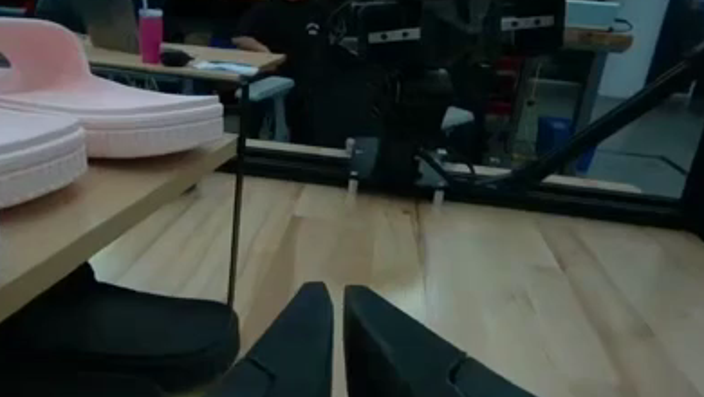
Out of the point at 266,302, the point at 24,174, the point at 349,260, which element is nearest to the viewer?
the point at 24,174

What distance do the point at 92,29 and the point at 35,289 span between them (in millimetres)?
2171

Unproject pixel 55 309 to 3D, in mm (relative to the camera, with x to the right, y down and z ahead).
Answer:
(-197, 73, 364)

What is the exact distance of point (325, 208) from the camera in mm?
689

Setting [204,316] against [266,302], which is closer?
[204,316]

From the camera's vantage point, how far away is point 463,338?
457mm

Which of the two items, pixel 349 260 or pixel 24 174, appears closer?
pixel 24 174

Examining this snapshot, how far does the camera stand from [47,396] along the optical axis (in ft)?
0.968

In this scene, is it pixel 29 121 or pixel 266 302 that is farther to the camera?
pixel 266 302

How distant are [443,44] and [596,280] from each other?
0.270 metres

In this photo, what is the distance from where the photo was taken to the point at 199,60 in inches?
78.27

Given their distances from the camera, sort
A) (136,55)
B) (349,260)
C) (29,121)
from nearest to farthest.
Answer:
(29,121) < (349,260) < (136,55)

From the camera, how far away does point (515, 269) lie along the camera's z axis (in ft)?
1.938

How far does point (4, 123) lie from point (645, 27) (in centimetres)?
416.3

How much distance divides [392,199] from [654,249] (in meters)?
0.295

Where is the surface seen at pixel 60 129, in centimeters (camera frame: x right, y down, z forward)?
(-12.2, -2.9, 23.3)

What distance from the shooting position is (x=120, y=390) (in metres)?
0.306

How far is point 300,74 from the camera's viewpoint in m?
2.175

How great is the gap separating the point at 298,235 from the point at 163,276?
16.1 centimetres

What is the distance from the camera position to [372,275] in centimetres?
54.0

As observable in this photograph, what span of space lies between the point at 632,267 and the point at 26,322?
1.869ft

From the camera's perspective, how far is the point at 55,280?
200 mm

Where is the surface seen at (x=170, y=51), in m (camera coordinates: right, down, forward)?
(-0.644, -0.520, 2.017)
